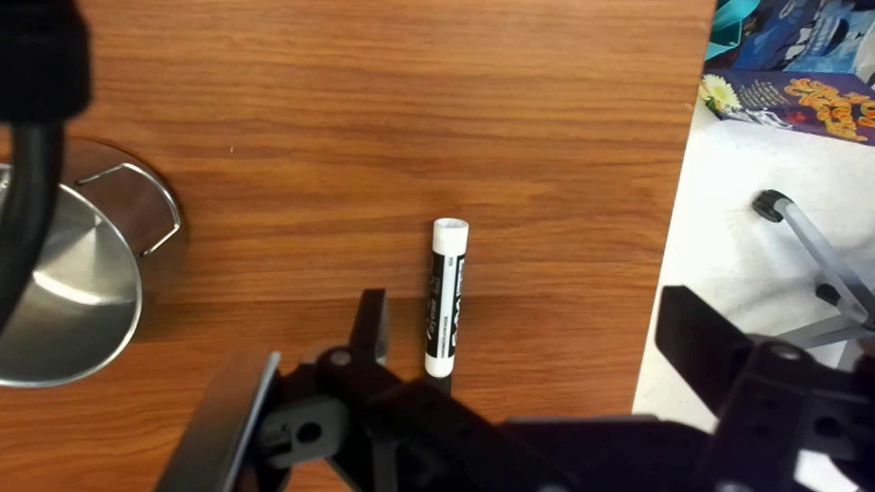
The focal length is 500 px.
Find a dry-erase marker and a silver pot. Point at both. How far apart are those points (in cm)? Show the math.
Dry-erase marker: at (451, 227), depth: about 25.9 cm
Silver pot: at (111, 257), depth: about 25.8 cm
Offset in the image plane: about 17.5 cm
Depth offset = 25.9 - 25.8 = 0.1 cm
Distance = sqrt(offset in the image plane^2 + depth offset^2) = sqrt(17.5^2 + 0.1^2) = 17.5 cm
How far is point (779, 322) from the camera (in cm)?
124.2
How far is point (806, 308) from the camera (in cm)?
123.3
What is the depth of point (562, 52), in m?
0.248
